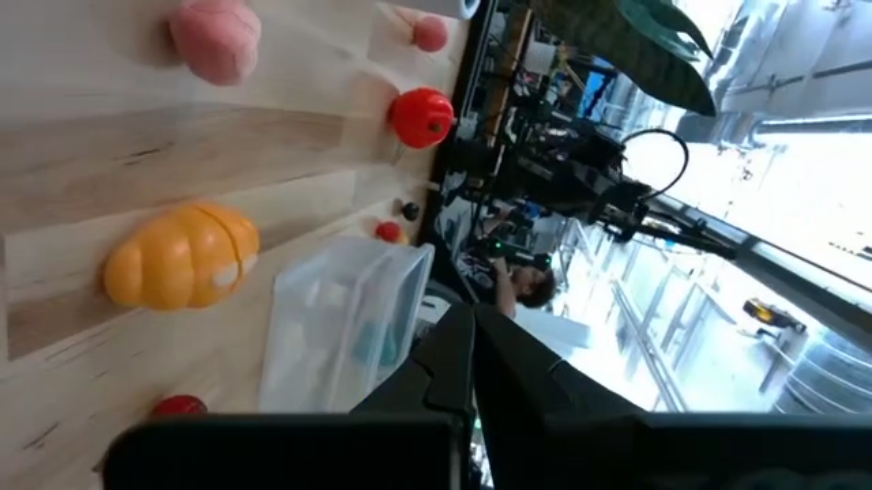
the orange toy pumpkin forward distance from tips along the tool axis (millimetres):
62
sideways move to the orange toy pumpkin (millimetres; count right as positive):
-111
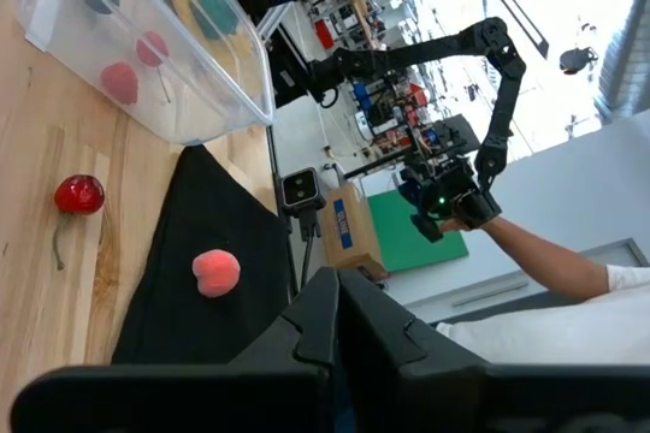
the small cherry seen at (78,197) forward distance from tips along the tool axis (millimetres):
95
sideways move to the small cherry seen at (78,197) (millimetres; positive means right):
-129
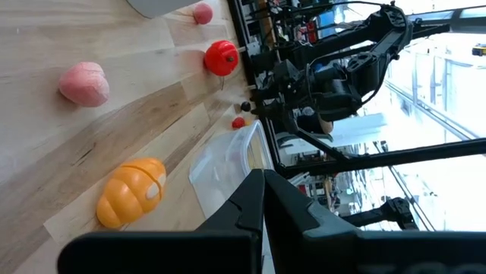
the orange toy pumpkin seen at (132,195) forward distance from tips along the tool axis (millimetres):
65
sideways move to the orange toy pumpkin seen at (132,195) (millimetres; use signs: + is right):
-96
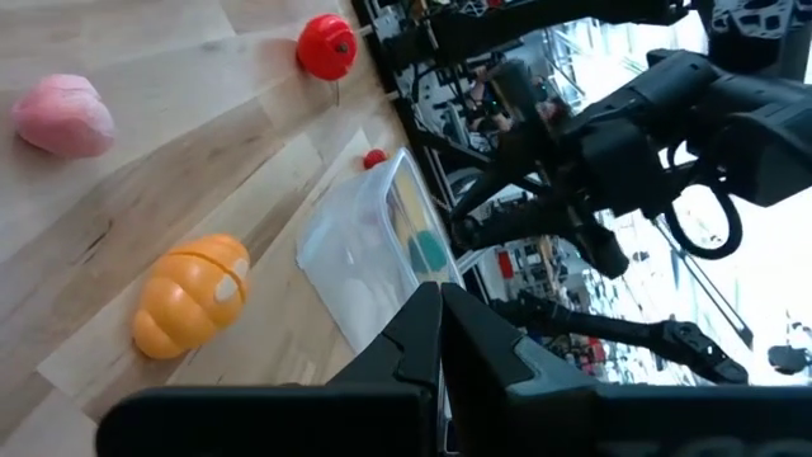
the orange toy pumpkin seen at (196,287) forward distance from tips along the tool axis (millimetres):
68
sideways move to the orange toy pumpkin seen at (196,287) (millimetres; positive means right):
-106
